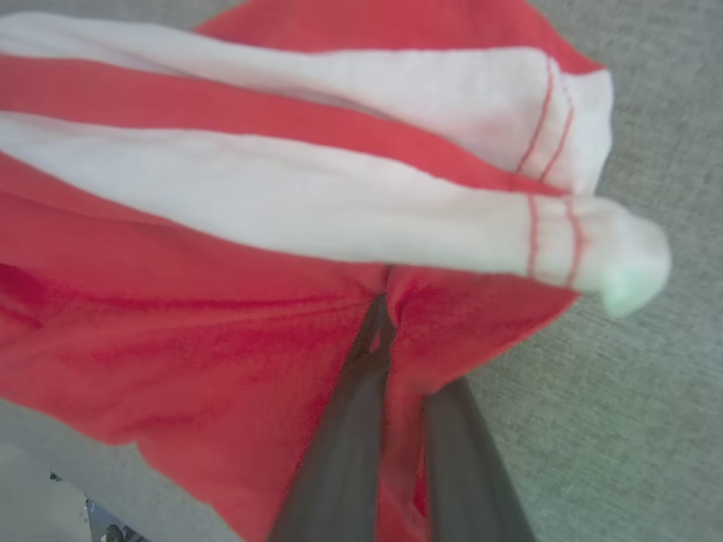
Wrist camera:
Prompt: Work out how far point (651, 448) is from the camera's viewpoint. No need to be exact.
Response: around 0.08m

Prompt: Work out how far point (446, 117) is from the camera's viewpoint. No need to be exact.
Response: around 0.08m

Prompt: Work out how far point (639, 494) is from the camera's viewpoint. No need to be exact.
Response: around 0.08m

Prompt: Work out how far point (602, 120) is from the camera's viewpoint. No need to be exact.
Response: around 0.07m

Prompt: Work out how far point (660, 168) is from the camera's viewpoint. No need to be exact.
Response: around 0.07m

Prompt: Work out how far point (23, 433) is from the camera's viewpoint. No need to be exact.
Response: around 0.19m

